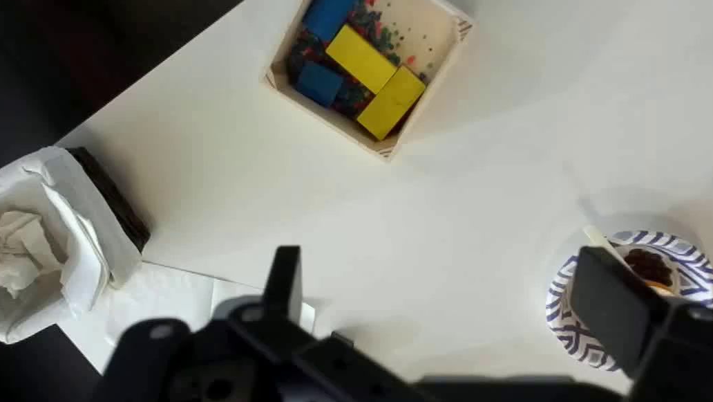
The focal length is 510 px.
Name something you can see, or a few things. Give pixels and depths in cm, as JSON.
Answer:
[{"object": "patterned bowl", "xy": [696, 267], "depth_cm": 45.8}]

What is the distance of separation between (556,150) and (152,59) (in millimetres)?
1090

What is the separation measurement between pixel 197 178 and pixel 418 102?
0.238m

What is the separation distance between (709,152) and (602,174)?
0.088m

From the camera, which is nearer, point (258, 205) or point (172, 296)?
point (258, 205)

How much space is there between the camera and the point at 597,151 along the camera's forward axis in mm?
469

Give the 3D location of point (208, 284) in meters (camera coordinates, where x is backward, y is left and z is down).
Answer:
(-0.563, 0.167, 0.094)

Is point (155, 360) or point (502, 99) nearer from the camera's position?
point (155, 360)

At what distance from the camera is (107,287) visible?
0.469m

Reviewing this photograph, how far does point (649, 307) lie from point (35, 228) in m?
0.582

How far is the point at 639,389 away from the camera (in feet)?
0.277

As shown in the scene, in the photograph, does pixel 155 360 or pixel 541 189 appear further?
pixel 541 189

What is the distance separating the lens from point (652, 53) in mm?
438

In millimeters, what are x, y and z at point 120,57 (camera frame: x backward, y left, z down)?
(-1189, 557, -339)

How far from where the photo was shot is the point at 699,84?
441 mm

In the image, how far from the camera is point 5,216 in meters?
0.526

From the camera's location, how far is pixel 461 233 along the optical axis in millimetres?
509

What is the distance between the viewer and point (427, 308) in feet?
1.776
